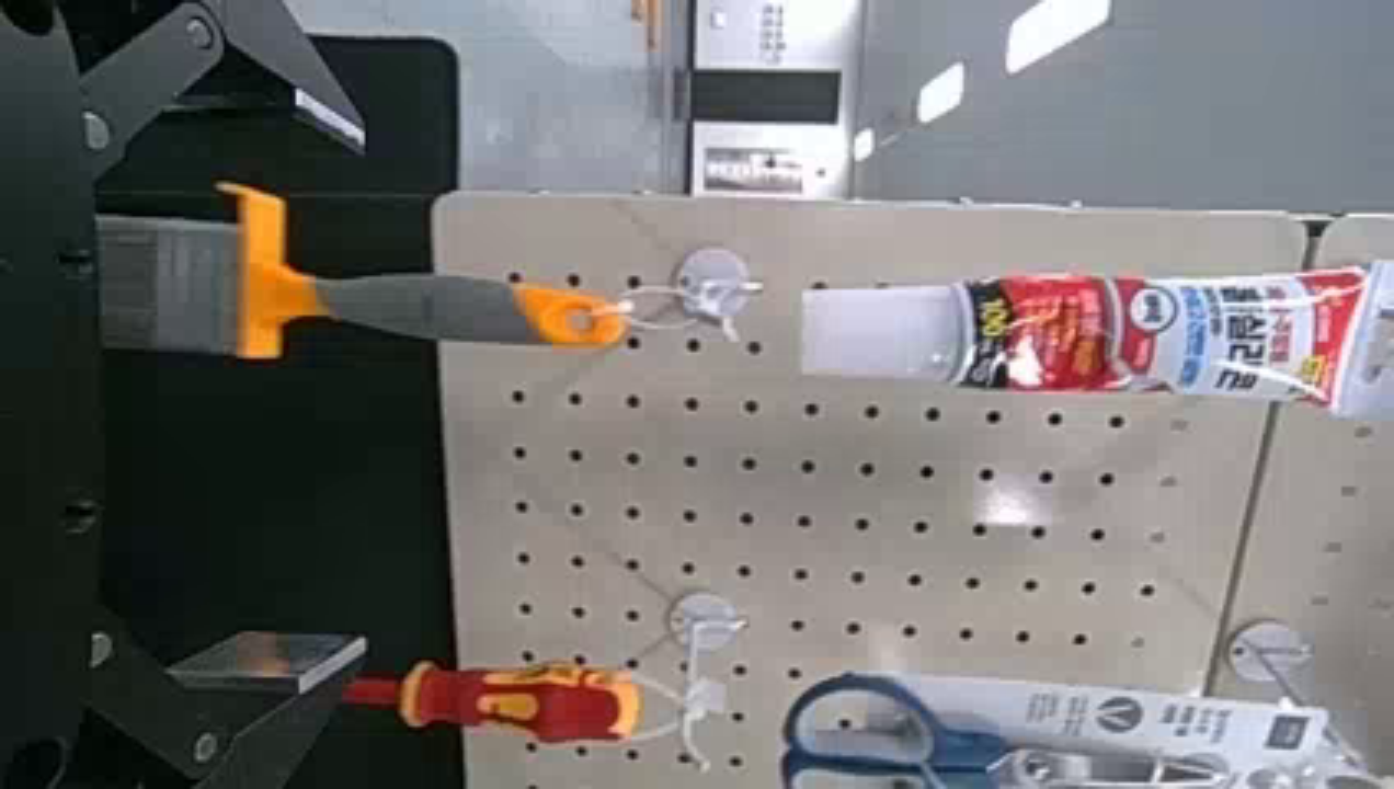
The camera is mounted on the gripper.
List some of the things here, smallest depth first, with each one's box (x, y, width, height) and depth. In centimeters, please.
1. white red glue tube: [802, 263, 592, 155]; 23.2 cm
2. red yellow screwdriver: [345, 661, 296, 82]; 29.9 cm
3. white plastic hook: [677, 247, 86, 95]; 32.8 cm
4. beige pegboard: [1216, 217, 178, 556]; 34.4 cm
5. beige pegboard: [434, 194, 871, 595]; 35.6 cm

